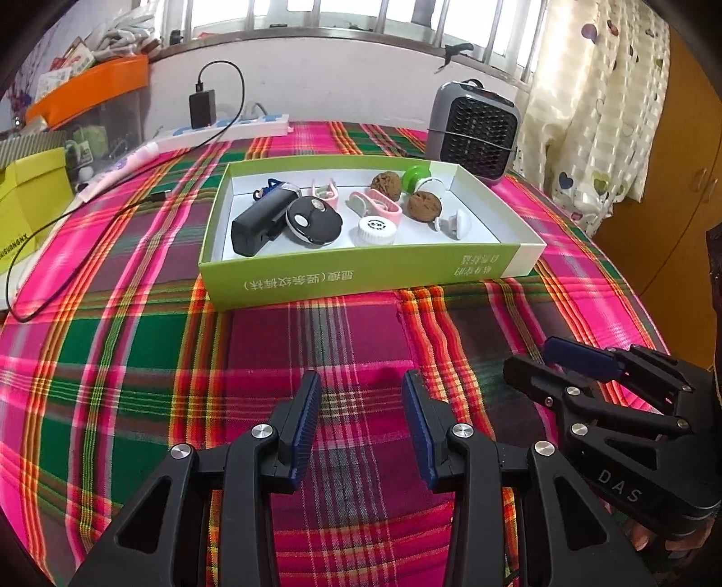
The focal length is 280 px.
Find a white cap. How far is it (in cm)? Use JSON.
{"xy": [377, 231], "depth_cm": 17.9}
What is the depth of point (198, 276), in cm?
16.0
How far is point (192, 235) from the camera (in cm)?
18.6
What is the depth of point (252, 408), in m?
0.115
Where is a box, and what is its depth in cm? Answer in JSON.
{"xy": [266, 278], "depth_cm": 13.5}
